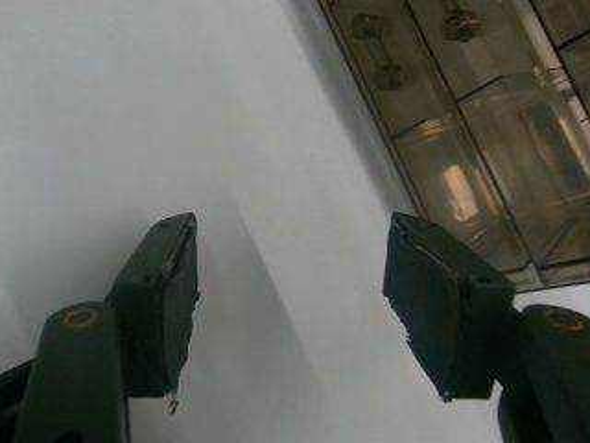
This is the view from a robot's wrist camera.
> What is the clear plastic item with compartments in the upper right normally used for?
Storing and organizing small items
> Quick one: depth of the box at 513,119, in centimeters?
15.6 centimeters
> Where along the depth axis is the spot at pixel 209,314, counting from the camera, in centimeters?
11.9 centimeters
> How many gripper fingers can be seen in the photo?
There are two gripper fingers.
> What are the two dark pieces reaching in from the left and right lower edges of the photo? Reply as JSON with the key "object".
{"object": "gripper fingers"}
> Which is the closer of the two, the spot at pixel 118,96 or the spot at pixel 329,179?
the spot at pixel 118,96
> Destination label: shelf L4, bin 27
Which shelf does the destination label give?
Shelf L4
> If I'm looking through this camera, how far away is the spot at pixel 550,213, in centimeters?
15.7 centimeters
